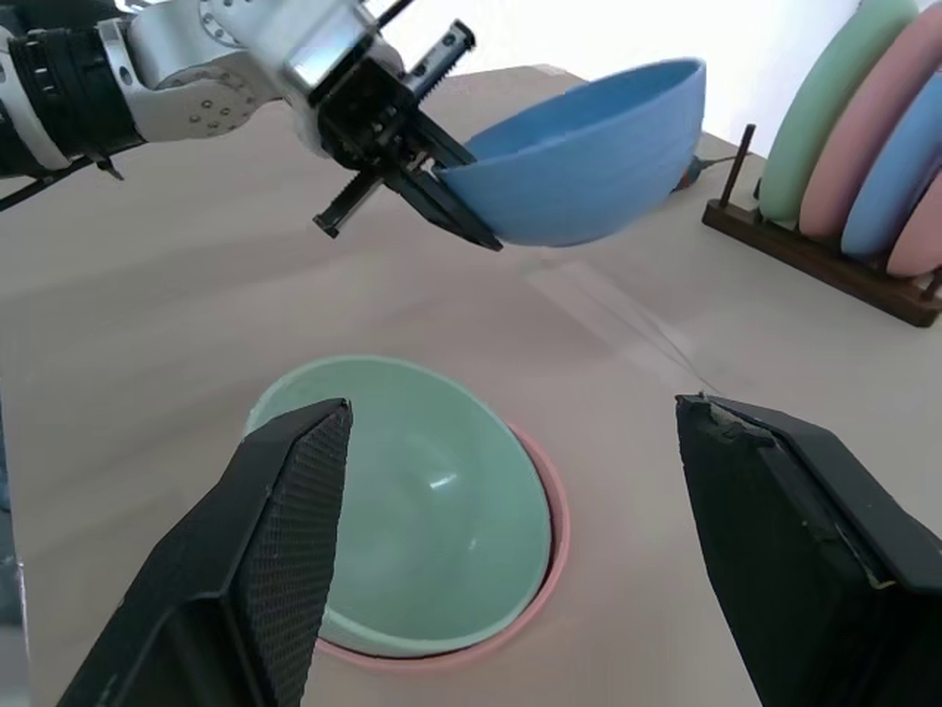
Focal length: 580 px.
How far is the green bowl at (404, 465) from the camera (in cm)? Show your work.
True size ~ 13.9 cm
Opposite edges: (366, 356), (474, 661)
Apparent size = sqrt((474 - 366)**2 + (661 - 356)**2) = 324 px
Distance = focal length * true size / apparent size = 580 * 13.9 / 324 = 24.9 cm
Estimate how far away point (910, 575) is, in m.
0.06
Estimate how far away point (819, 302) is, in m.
0.49
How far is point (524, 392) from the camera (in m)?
0.37
